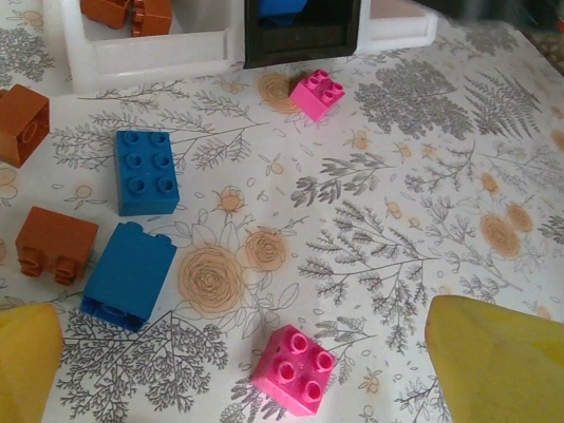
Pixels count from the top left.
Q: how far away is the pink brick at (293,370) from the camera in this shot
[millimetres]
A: 201 millimetres
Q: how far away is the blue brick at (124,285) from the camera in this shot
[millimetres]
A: 186 millimetres
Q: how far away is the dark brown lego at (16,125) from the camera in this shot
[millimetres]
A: 209 millimetres
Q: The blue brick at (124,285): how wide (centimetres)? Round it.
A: 3 centimetres
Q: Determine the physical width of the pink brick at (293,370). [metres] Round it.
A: 0.04 metres
